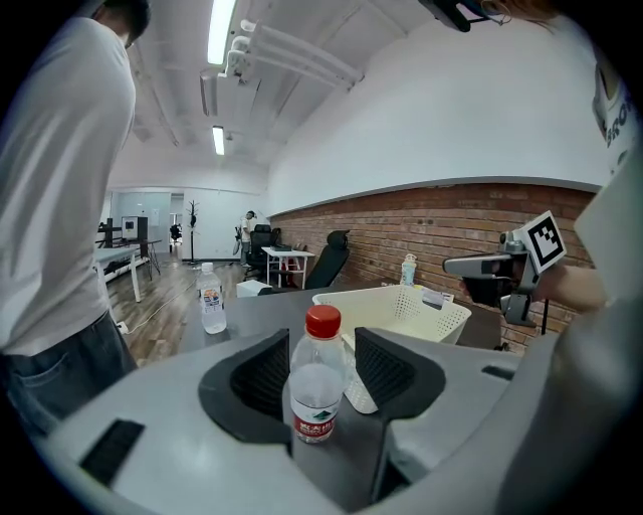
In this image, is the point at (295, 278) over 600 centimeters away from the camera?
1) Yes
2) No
2)
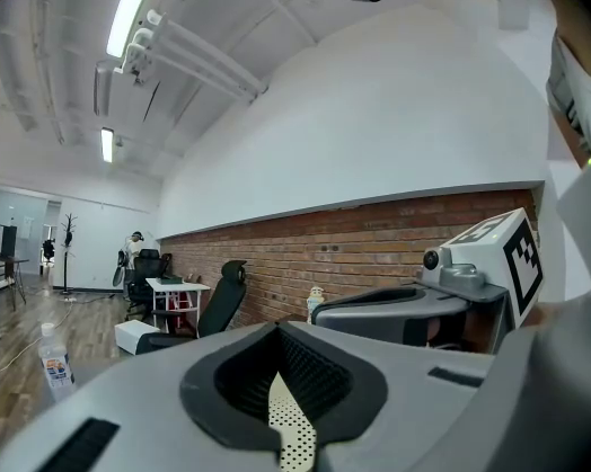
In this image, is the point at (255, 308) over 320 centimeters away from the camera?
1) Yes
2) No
2)
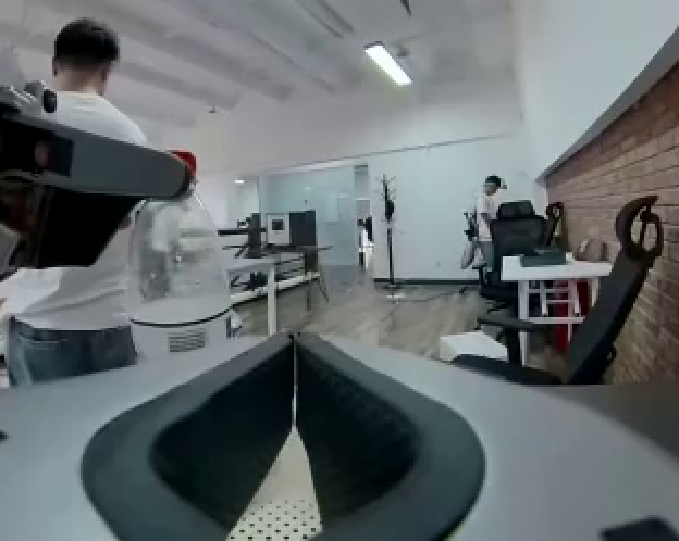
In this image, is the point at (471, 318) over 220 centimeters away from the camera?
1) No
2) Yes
2)
